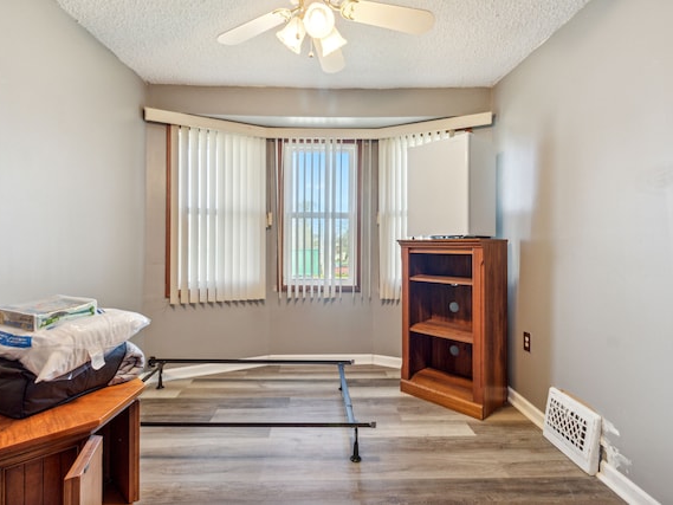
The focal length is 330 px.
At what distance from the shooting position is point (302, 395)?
2.23 m

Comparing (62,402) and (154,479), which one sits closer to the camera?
(62,402)

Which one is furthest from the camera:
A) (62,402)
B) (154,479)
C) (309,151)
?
(309,151)

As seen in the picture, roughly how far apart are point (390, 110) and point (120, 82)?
1.91 metres

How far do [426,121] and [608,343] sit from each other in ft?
6.24

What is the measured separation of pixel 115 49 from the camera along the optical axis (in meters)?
1.95

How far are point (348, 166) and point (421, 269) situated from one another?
1.08 metres

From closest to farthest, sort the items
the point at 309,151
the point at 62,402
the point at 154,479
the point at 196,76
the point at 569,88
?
1. the point at 62,402
2. the point at 154,479
3. the point at 569,88
4. the point at 196,76
5. the point at 309,151

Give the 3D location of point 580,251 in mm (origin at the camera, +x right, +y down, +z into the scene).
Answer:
(1224, -7, 1701)

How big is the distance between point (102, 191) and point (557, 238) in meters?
2.66

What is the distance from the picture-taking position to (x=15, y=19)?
4.43 feet

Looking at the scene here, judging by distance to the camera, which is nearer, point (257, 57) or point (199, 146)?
point (257, 57)

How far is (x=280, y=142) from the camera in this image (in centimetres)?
278

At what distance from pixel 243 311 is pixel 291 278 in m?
0.49

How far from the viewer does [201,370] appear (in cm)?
260

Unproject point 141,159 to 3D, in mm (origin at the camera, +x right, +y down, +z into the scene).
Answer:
(-1421, -679, 2311)

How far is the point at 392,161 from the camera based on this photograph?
9.06 feet

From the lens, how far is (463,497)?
1383mm

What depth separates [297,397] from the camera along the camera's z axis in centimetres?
220

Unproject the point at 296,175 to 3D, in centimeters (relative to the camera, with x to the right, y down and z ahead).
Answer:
(-35, -66, 277)

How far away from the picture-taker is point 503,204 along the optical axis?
2.32m

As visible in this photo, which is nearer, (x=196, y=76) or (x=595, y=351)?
(x=595, y=351)

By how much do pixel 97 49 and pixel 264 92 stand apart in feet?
3.48
